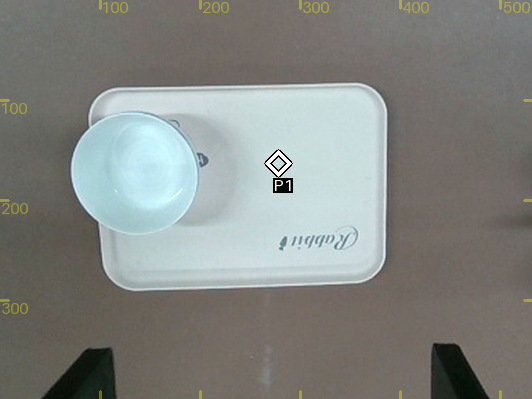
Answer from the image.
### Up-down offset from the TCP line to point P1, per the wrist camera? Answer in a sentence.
In the eye-in-hand camera, the up/down gap between the gripper's aim and point P1 is 1.6 cm up.

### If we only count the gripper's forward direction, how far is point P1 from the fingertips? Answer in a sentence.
The gripper's remaining advance to be level with point P1 is 41.0 cm.

